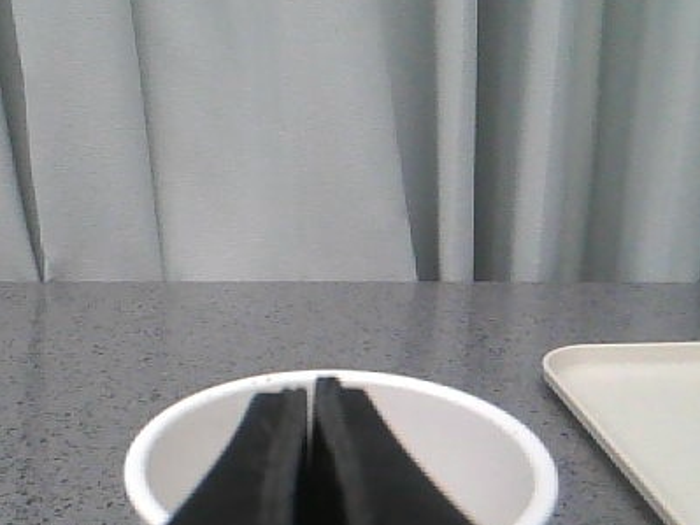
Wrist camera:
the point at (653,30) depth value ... 0.634 metres
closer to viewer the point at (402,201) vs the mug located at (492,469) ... The mug located at (492,469)
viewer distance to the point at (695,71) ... 0.622 metres
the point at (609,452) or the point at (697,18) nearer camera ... The point at (609,452)
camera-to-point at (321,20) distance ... 0.585 metres
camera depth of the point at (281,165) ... 0.616 metres
